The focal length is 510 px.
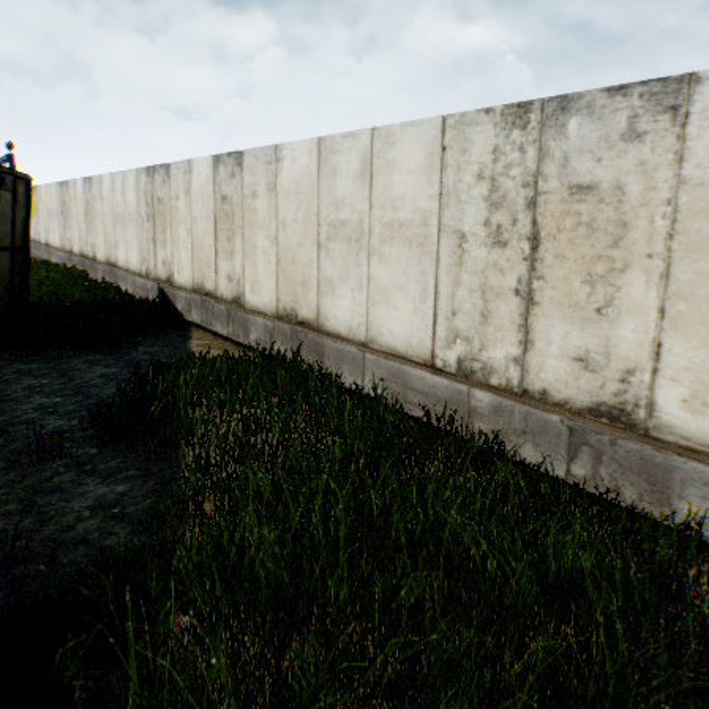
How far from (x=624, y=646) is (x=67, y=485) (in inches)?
190

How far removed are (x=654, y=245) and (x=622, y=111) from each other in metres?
1.17

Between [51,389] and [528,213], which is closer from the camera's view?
[528,213]

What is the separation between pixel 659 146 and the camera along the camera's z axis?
382cm

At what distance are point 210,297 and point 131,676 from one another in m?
9.03

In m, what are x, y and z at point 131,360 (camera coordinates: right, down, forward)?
(-3.96, 0.06, 9.24)

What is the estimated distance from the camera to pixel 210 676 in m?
2.71

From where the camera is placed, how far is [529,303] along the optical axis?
196 inches

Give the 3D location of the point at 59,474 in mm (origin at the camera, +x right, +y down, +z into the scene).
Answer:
(-2958, 1171, 5359)

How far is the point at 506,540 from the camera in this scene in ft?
11.9

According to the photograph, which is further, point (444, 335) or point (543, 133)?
point (444, 335)

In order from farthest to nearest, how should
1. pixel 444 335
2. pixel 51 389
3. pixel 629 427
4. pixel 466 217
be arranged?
1. pixel 51 389
2. pixel 444 335
3. pixel 466 217
4. pixel 629 427

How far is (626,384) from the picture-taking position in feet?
14.4

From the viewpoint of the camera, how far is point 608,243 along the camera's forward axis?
428cm

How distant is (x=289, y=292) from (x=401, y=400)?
2956mm

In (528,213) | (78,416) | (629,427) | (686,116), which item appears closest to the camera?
(686,116)

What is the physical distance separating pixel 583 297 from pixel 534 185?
1.19 m

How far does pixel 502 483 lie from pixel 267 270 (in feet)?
18.7

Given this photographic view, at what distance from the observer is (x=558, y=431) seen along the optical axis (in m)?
4.96

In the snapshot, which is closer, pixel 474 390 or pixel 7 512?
pixel 7 512

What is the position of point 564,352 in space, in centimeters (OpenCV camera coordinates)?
(202, -3, 480)

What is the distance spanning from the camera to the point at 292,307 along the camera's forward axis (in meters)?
8.42

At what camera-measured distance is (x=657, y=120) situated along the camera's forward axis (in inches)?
149
